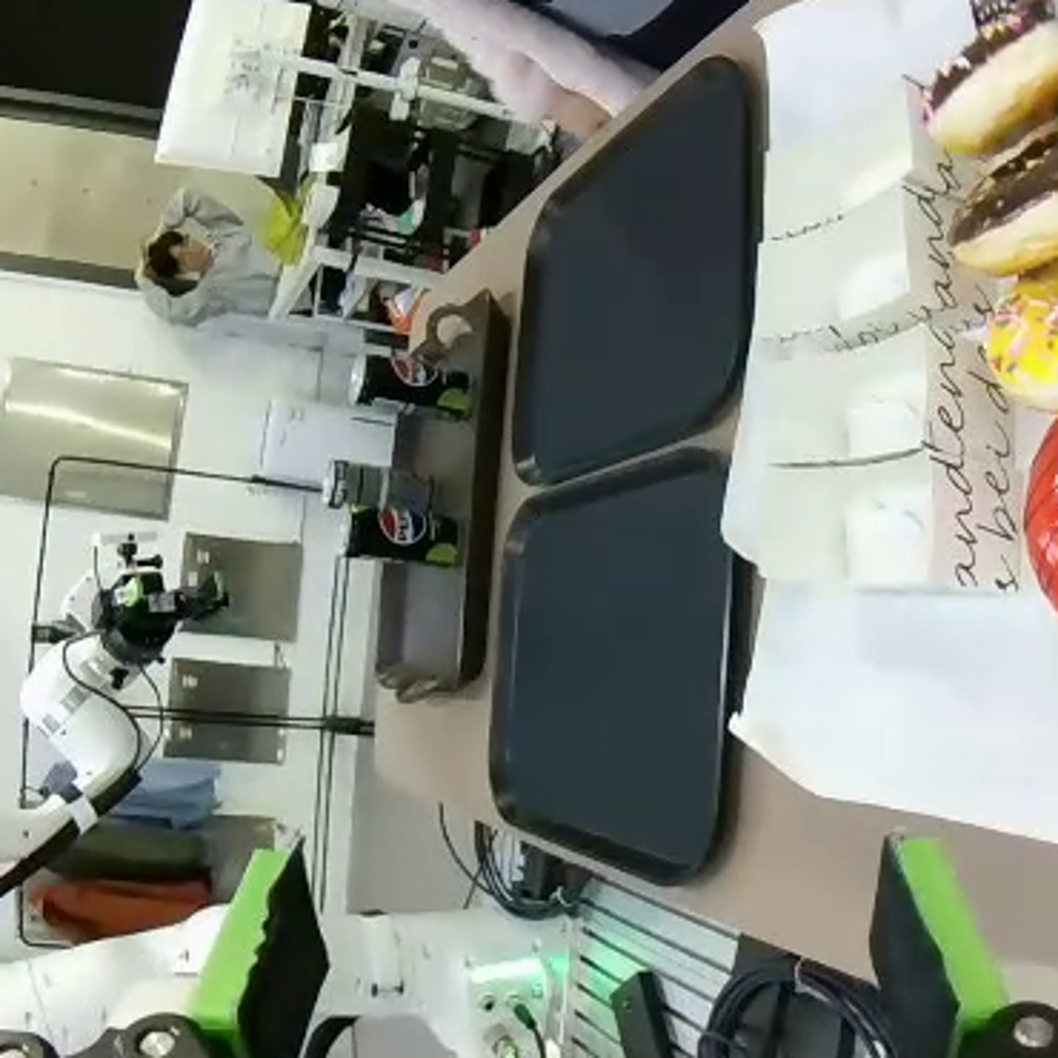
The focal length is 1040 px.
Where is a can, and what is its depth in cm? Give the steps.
Location: (396, 536)
Opposite edges: (344, 528), (458, 541)
Span in pixels = sqrt((458 - 344)^2 + (541 - 528)^2) = 115 px
True span: about 9.7 cm
Distance from the camera = focal length * true span / span in pixels = 1040 * 9.7 / 115 = 87.7 cm
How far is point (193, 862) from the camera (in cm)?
295.1
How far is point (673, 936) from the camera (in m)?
0.83
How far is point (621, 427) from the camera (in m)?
0.64
